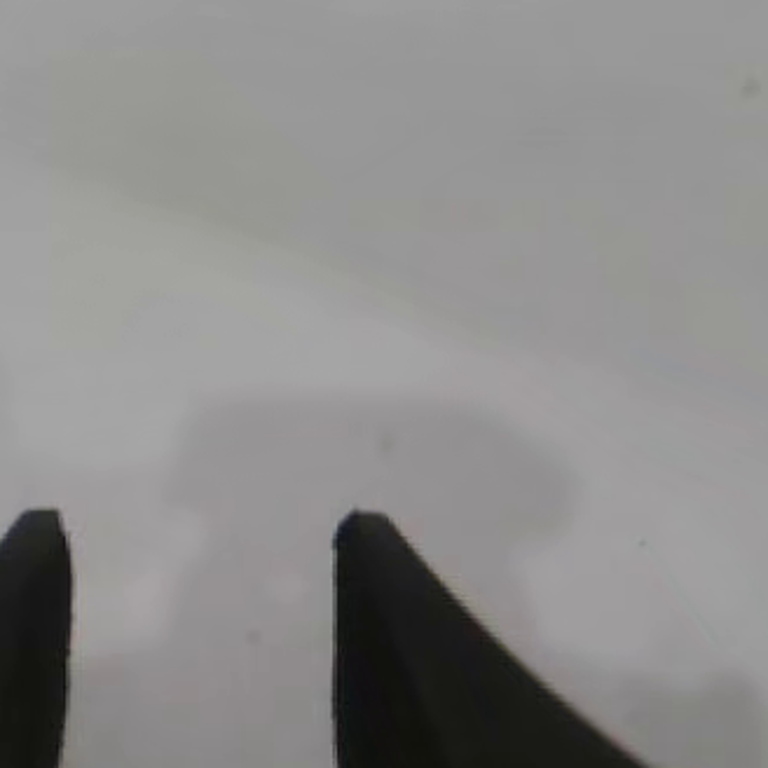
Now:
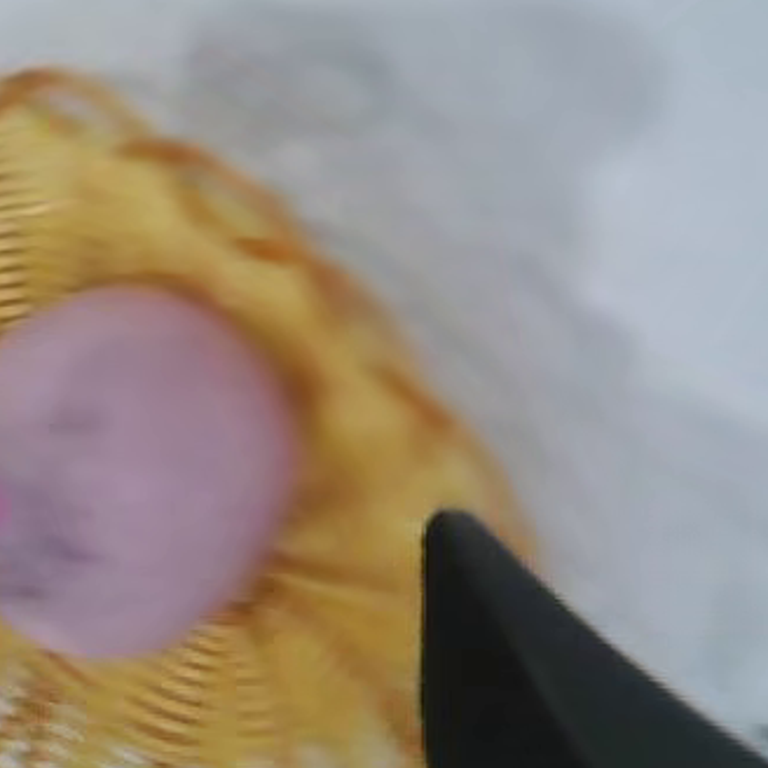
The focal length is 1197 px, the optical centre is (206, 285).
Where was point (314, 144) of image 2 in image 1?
out of view
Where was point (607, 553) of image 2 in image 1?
out of view
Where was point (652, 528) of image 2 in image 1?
out of view
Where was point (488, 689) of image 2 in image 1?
on the gripper
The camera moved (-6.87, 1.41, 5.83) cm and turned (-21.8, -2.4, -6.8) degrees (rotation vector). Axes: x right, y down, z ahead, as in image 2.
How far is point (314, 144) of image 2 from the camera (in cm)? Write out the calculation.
Same point in image 1: out of view, so can't triangulate
Estimated depth ≈ 23.9 cm
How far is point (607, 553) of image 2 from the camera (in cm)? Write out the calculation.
Same point in image 1: out of view, so can't triangulate
Estimated depth ≈ 23.4 cm
